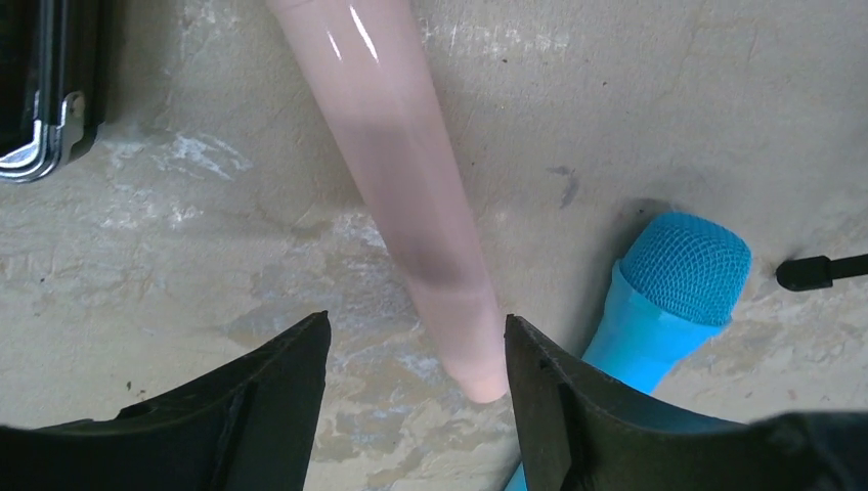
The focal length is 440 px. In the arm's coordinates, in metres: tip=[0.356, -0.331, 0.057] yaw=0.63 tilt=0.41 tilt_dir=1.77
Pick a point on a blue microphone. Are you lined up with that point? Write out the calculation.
Blue microphone: pixel (679, 275)
Spot straight below the gripper: (410, 292)
Gap right in the picture ≈ 0.102 m
Gap up in the picture ≈ 0.005 m
Picture right, in the arm's axes = (cos(yaw), sin(yaw)) = (cos(0.63), sin(0.63)) = (0.808, 0.589)
Picture up, in the arm's axes = (-sin(yaw), cos(yaw)) = (-0.589, 0.808)
Move = gap right × picture right + gap up × picture up = 0.102 × (0.808, 0.589) + 0.005 × (-0.589, 0.808) = (0.079, 0.064) m
Goal = tip + move = (0.356, -0.331) + (0.079, 0.064) = (0.435, -0.267) m
Distance to move = √(0.079² + 0.064²) = 0.102 m
Lined up (within 0.02 m)? 0.102 ≥ 0.02, so no
